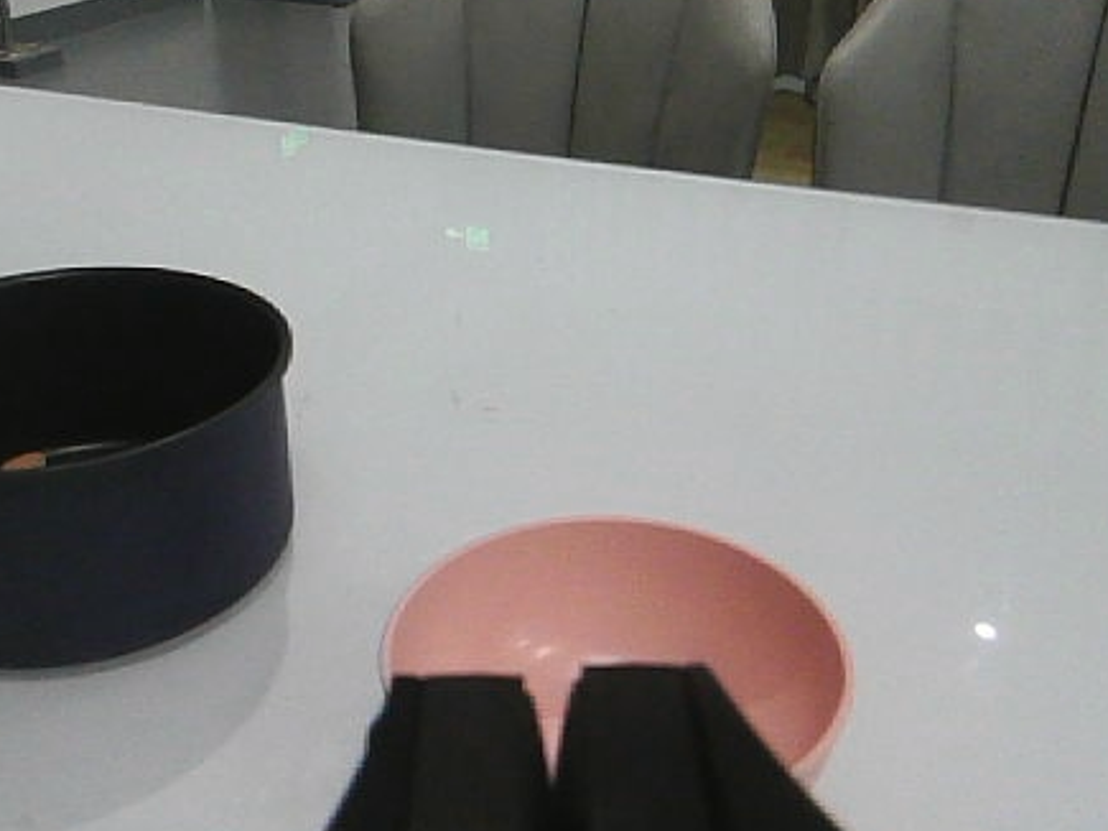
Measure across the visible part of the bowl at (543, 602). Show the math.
Physical span ≈ 13.2 cm
Edge pixels: (390, 620), (849, 661)
Span in the image = √((849 − 390)² + (661 − 620)²) = 461 px
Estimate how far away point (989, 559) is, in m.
0.502
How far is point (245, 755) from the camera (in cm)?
40.2
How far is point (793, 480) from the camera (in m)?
0.554
